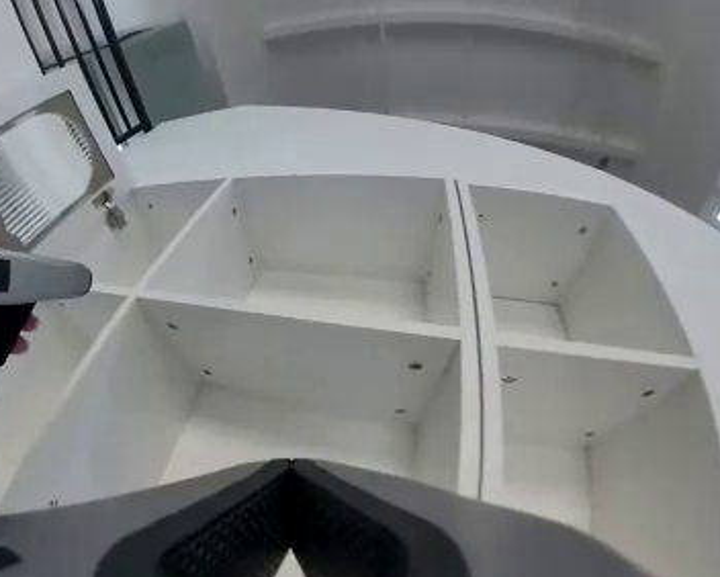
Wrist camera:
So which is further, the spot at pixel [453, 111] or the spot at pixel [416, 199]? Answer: the spot at pixel [453, 111]
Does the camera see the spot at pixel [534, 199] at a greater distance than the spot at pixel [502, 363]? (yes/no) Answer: yes
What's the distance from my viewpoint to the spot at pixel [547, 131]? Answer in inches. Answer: ~121.3 in
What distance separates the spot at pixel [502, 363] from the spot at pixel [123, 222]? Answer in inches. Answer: ~29.0 in
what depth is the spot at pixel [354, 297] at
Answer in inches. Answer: ~25.4 in
